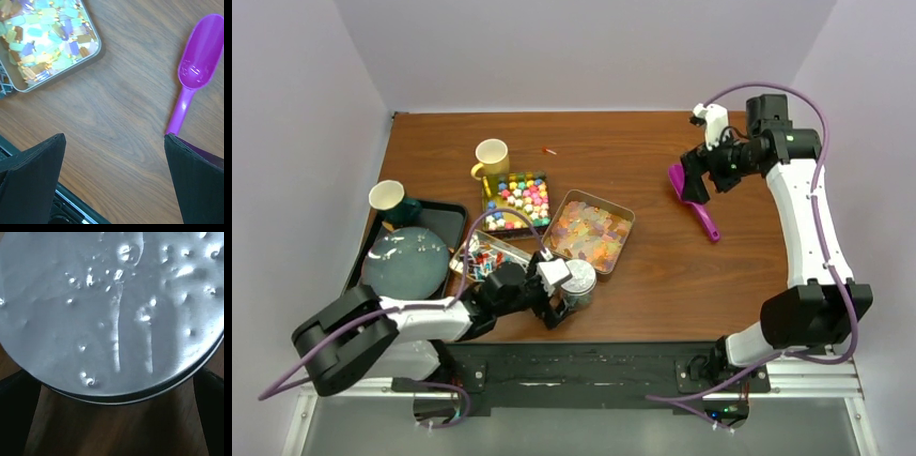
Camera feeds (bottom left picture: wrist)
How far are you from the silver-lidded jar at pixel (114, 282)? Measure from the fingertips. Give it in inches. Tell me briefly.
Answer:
The separation between the fingertips and the silver-lidded jar at pixel (114, 282) measures 3.0 in.
